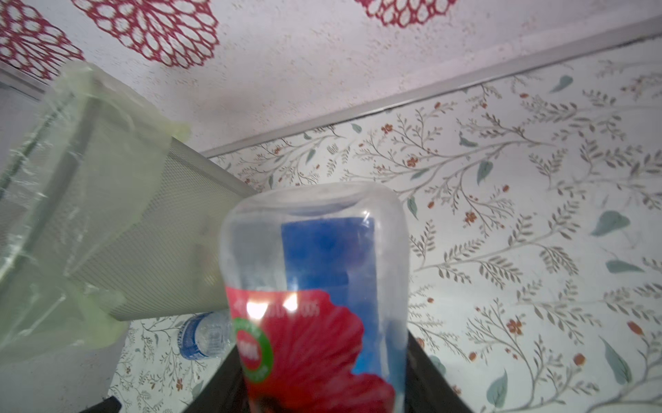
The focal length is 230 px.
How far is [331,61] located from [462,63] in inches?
8.30

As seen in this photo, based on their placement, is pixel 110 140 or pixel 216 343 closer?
pixel 110 140

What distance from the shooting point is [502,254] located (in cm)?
26.3

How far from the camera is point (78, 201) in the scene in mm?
180

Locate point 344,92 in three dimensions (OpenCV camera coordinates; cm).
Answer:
(3.2, -19.9, 44.8)

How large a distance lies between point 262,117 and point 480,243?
48.0 cm

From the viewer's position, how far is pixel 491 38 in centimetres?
33.8

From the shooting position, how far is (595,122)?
0.860 feet

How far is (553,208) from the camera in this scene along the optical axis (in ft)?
0.84

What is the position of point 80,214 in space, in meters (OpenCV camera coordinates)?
(-0.195, 0.009, 0.182)

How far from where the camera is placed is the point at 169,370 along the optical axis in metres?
0.45

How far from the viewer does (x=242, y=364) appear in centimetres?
6.6

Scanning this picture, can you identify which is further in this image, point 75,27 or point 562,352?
point 75,27

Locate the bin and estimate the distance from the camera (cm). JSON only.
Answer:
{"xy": [107, 214], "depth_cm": 19.8}

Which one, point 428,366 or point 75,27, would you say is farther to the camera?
point 75,27

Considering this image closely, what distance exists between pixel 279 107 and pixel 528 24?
1.390 feet

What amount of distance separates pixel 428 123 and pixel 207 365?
53.2cm

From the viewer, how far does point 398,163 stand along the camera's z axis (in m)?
0.36
